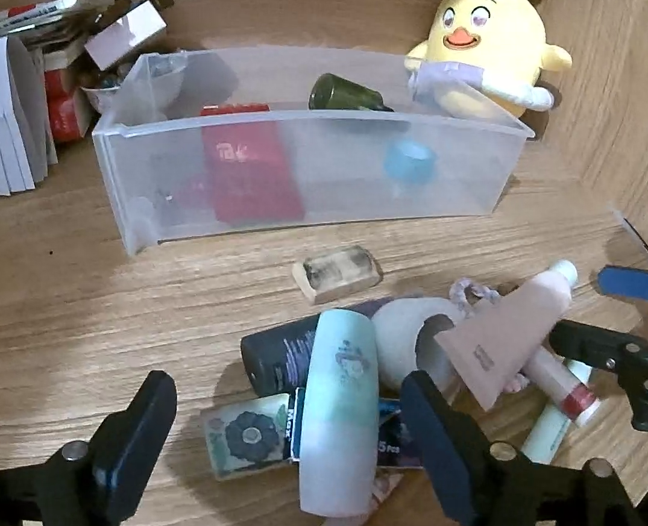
Operator: Tell me the distance from the viewpoint to the mint tube at (340, 416). Reply in plain English.
Robot: The distance from the camera to the mint tube at (340, 416) is 10.4 cm.
Operator: Tell me the distance from the viewpoint to the small tan block at (337, 274). Reply in plain English.
Robot: The distance from the camera to the small tan block at (337, 274) is 18.4 cm.
Operator: Tell me the distance from the viewpoint to the dark green bottle at (346, 96). Reply in plain English.
Robot: The distance from the camera to the dark green bottle at (346, 96) is 28.3 cm.
